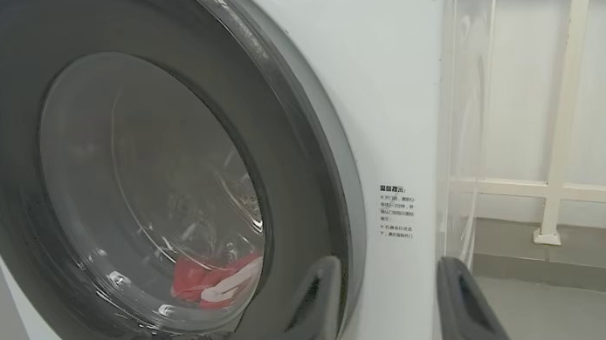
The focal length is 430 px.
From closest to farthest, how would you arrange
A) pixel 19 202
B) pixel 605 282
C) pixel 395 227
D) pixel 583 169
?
pixel 395 227 < pixel 19 202 < pixel 605 282 < pixel 583 169

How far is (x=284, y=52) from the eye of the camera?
0.34 meters

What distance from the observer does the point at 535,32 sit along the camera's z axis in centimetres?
121.5

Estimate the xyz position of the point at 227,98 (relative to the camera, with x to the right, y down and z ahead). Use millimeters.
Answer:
(-59, -56, 372)

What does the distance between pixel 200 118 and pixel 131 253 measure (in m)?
0.24

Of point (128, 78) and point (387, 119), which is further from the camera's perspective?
point (128, 78)

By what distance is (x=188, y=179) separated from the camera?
22.09 inches

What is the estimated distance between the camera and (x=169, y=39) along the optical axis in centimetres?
38.6

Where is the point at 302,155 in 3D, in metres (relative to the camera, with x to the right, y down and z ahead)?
(0.000, -0.010, 0.333)

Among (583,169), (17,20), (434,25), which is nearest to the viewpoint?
(434,25)

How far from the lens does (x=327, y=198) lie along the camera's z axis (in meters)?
0.34

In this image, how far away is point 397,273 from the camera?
376 millimetres

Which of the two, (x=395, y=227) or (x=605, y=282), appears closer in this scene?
(x=395, y=227)

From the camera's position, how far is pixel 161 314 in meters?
0.55

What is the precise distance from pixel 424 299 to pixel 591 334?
0.80 m

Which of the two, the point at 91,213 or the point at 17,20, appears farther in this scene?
the point at 91,213

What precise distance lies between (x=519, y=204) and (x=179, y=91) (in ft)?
3.95

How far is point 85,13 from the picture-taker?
1.379ft

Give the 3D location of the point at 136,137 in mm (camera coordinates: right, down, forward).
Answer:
(-195, -36, 558)

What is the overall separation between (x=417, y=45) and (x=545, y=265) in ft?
3.38

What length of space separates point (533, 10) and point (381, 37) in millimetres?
1119

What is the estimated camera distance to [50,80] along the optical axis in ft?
1.63

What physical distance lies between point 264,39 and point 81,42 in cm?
20.7
